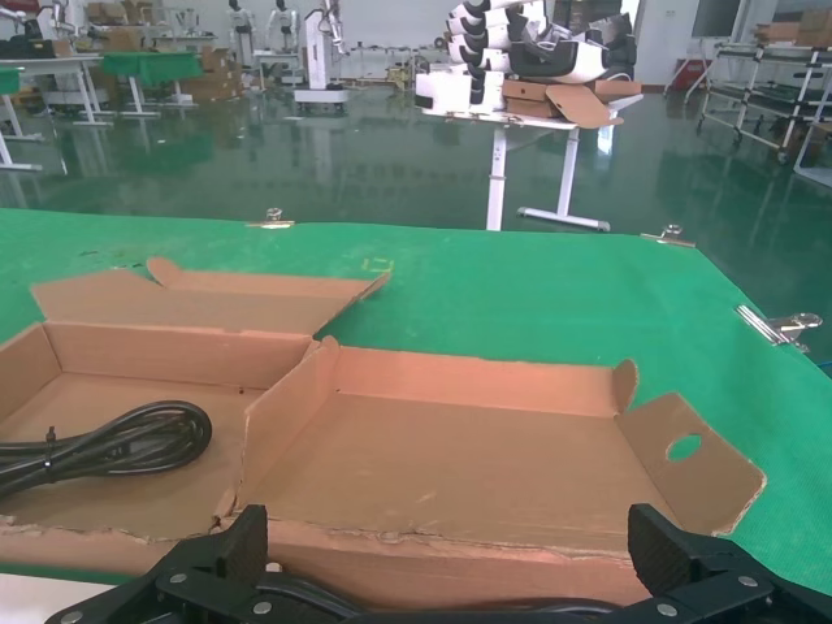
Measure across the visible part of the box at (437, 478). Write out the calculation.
Actual span ≈ 25.6 cm
Opposite edges: (245, 464), (749, 503)
Span in pixels = √((749 - 245)² + (503 - 464)²) = 506 px
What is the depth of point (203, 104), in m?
5.309
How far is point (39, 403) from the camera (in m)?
0.413
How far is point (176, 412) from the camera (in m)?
0.354
